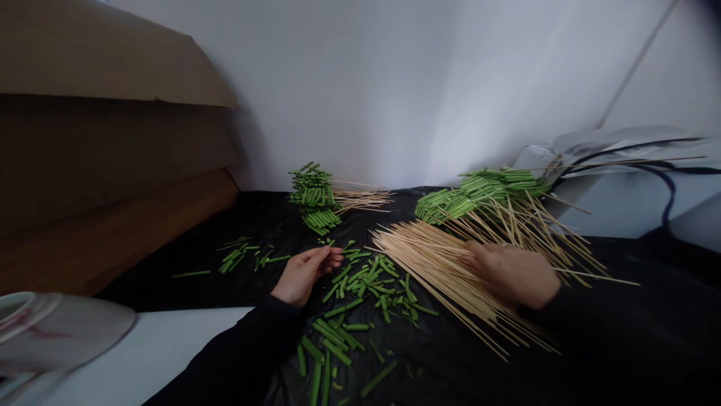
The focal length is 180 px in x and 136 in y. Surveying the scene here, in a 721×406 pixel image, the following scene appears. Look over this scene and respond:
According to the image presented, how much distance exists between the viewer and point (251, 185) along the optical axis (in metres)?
0.615

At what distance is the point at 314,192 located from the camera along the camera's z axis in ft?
1.437

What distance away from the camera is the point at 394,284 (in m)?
0.313

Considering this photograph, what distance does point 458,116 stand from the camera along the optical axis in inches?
18.99

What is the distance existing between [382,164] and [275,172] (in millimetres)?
350

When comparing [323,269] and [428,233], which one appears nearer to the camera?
[323,269]

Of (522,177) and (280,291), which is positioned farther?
(522,177)

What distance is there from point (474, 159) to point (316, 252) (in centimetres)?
59.8

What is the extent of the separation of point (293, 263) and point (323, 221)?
0.190 m

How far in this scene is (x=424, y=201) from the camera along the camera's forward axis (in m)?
0.460

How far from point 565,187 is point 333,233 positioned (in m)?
0.528

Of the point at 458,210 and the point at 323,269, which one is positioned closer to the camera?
the point at 323,269

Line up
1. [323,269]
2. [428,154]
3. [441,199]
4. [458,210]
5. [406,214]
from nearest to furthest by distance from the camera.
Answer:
[323,269], [458,210], [441,199], [406,214], [428,154]

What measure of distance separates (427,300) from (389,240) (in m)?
0.166

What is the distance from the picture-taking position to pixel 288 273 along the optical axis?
0.843 ft

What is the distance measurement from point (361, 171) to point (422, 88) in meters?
0.323

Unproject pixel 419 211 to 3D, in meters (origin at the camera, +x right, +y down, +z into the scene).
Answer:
(0.145, 0.021, 0.485)

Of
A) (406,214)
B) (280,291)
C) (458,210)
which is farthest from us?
(406,214)

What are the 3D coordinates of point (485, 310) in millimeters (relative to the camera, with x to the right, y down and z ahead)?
(179, 210, 265)

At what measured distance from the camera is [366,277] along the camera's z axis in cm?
32.2

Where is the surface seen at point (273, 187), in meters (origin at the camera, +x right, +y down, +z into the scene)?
(-0.325, -0.081, 0.611)

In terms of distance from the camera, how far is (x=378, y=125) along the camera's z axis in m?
0.499

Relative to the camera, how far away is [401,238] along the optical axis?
1.366 feet
